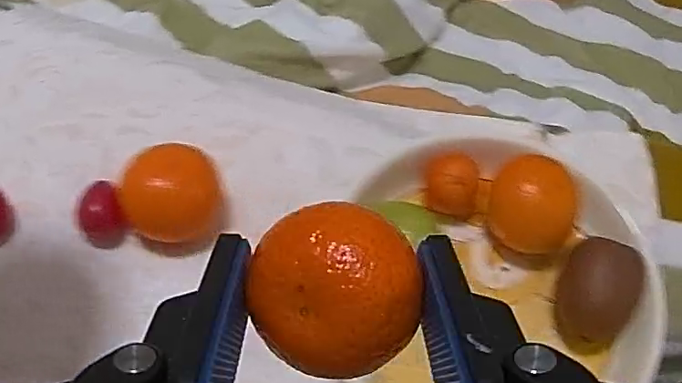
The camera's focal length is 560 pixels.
[request] When the wrist drifts left in the image from above the small orange at pixel (335, 289), is it going toward or away from the mandarin at pixel (533, 191)? Return JSON.
[reply] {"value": "away from"}
[request] Which direction, right or left from the camera's perspective, does the mandarin at pixel (533, 191) travel if someone pushes it directly away from the small orange at pixel (335, 289)? Return JSON.
[reply] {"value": "right"}
[request] A gripper starting at the camera moves straight at a fixed speed. Which of the small orange at pixel (335, 289) or the mandarin at pixel (533, 191) takes more time to reach? Return JSON.
[reply] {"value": "the mandarin"}
